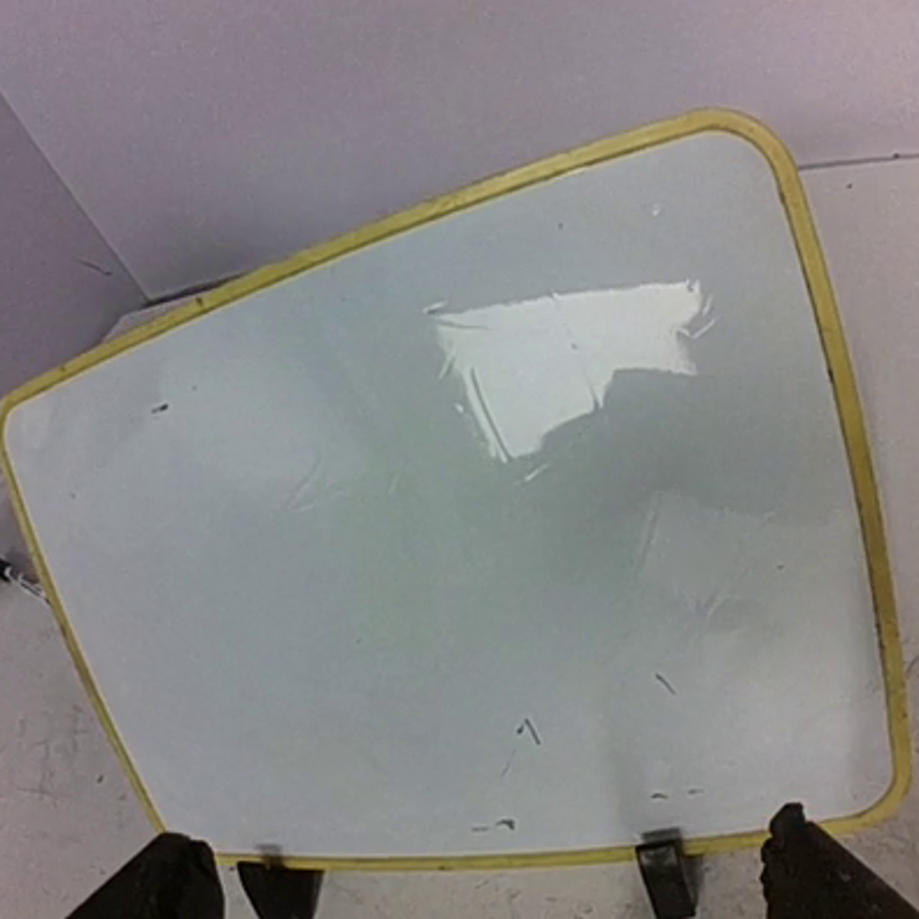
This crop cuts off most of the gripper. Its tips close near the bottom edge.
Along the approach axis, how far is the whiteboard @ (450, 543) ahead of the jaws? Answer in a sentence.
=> Along where the gripper points, the separation between its tips and the whiteboard @ (450, 543) is 13.4 centimeters.
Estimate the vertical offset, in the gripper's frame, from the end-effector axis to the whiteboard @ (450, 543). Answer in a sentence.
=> The up/down offset of the whiteboard @ (450, 543) from the tool axis, in the gripper's frame, is 3.0 centimeters down.
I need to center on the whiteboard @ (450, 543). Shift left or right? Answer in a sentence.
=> To bring the tool in line with the whiteboard @ (450, 543), nudge it left.
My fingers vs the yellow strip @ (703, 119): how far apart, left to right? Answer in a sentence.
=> For the fingers to line up with the yellow strip @ (703, 119), the hand should shift 5.2 centimeters to the right.
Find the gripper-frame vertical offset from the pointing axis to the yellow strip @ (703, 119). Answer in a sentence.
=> In the tool frame, the vertical correction needed to align with the yellow strip @ (703, 119) is 8.7 centimeters up.
